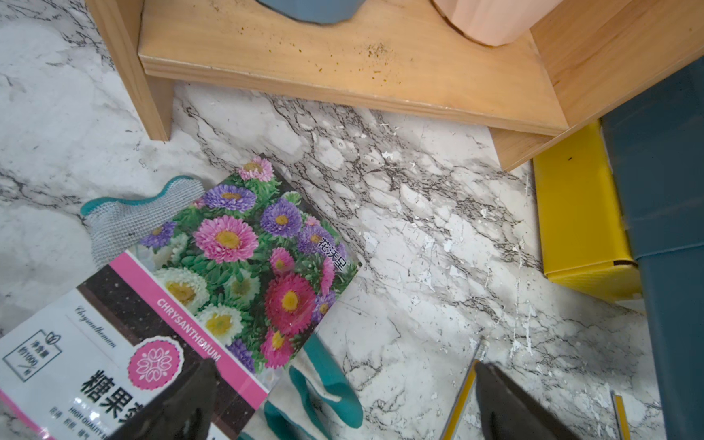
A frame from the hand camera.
- Which one's further back, the yellow bottom drawer @ (578, 217) or the teal glove @ (330, 378)? Answer in a sentence.
- Depth comparison of the yellow bottom drawer @ (578, 217) and the teal glove @ (330, 378): the farther is the yellow bottom drawer.
- In this photo, does the chrysanthemum seed packet @ (186, 293) lie less than 14 inches from the point the shot was taken from? Return a boolean.
- True
- What's the depth of the spot at pixel (230, 204) in this frame? Answer in a sentence.
- Along the camera's viewing axis, the spot at pixel (230, 204) is 7.1 inches out.
- In terms of distance from the camera, does the spot at pixel (260, 179) exceed the spot at pixel (174, 315)? Return a boolean.
- True
- Give me the direct distance from the teal glove @ (330, 378) to the yellow bottom drawer @ (578, 217). Answer in a sentence.
- Taking depth into account, the teal glove @ (330, 378) and the yellow bottom drawer @ (578, 217) are 10.7 inches apart.
- Find the distance between the chrysanthemum seed packet @ (186, 293) and the spot at pixel (92, 92). Answer in a sentence.
- In the real scene, the chrysanthemum seed packet @ (186, 293) and the spot at pixel (92, 92) are separated by 6.3 inches, point to point.
- More than 20 inches between the camera and the spot at pixel (78, 125)? Return a boolean.
- False
